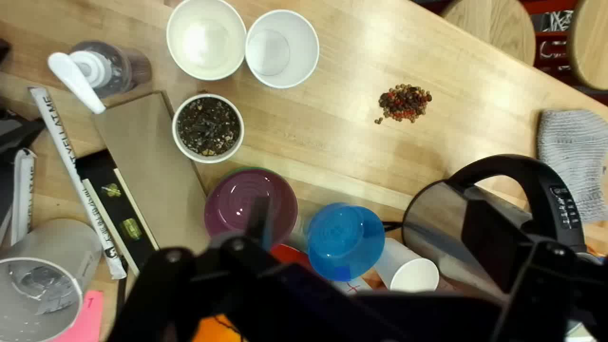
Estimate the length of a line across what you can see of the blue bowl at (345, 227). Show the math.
Actual size ~ 11.5 cm
Edge pixels: (308, 242), (384, 242)
Size in the image = 384 - 308 = 76 px
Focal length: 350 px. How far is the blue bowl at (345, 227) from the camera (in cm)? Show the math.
Distance from the camera = focal length * actual size / size in the image = 350 * 11.5 / 76 = 53.0 cm
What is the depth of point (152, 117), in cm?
42.5
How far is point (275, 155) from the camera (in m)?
0.489
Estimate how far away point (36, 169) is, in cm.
41.4
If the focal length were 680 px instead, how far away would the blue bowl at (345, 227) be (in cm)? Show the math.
Distance from the camera = focal length * actual size / size in the image = 680 * 11.5 / 76 = 102.9 cm
